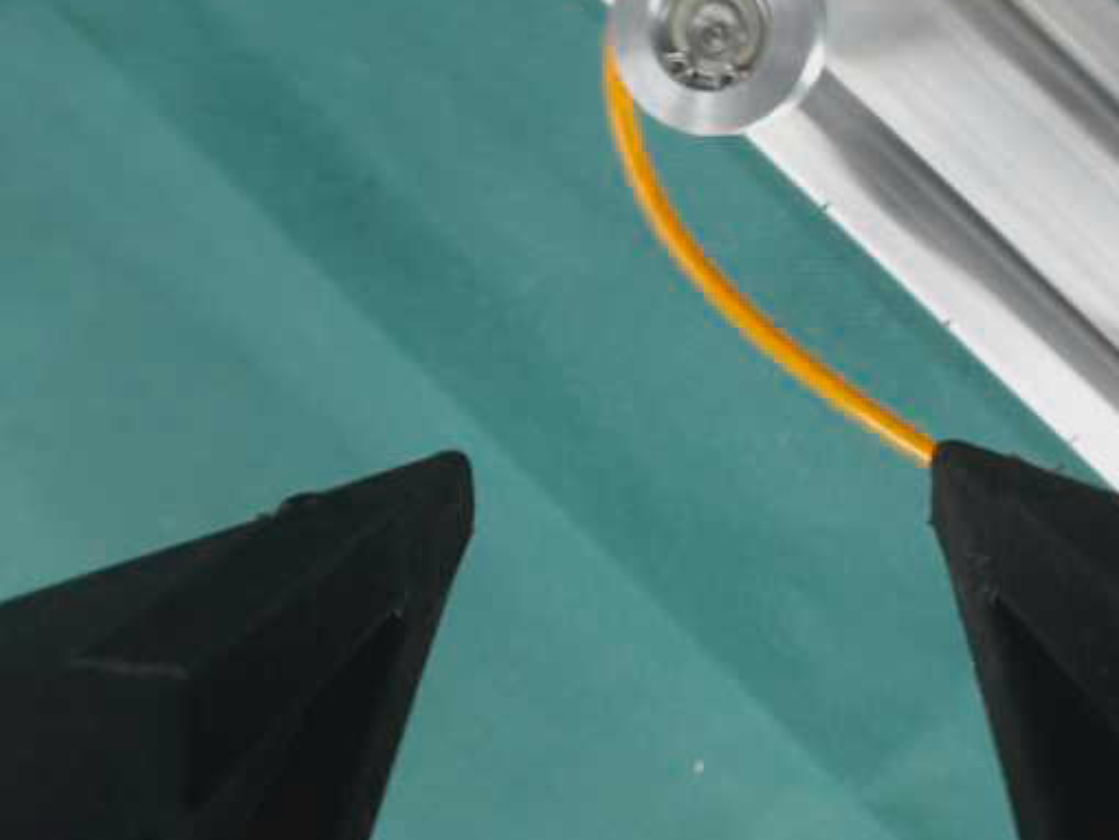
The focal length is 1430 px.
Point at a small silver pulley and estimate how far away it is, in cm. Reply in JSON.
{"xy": [719, 12], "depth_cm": 21.7}
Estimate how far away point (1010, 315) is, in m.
0.255
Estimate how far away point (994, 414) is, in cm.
28.5
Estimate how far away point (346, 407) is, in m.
0.322
